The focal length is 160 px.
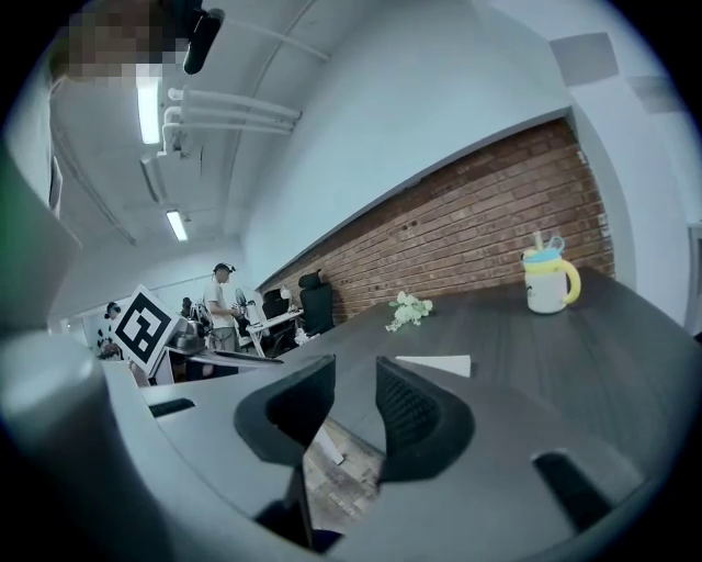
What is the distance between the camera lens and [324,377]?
8.7 centimetres

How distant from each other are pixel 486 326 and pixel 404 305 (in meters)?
0.326

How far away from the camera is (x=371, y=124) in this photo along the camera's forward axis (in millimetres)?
841

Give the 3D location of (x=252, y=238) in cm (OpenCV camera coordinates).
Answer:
(-205.4, -80.1, 307.4)

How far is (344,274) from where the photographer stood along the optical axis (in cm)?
154.6

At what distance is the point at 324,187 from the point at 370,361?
4.379ft

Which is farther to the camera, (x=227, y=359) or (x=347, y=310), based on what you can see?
(x=347, y=310)

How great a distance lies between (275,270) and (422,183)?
230.5cm

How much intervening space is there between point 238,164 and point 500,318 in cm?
316.0

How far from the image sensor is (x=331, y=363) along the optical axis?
0.097m

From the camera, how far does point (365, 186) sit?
39.65 inches

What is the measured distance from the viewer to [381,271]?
4.095 feet

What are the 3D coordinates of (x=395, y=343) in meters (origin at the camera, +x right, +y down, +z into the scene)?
(0.138, 0.210, 0.503)

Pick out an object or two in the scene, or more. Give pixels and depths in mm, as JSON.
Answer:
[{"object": "case", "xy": [434, 364], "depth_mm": 292}]

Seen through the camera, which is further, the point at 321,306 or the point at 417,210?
the point at 321,306

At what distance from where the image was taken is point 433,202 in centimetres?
86.2

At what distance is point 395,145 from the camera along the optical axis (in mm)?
791

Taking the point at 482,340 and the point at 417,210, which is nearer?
the point at 482,340
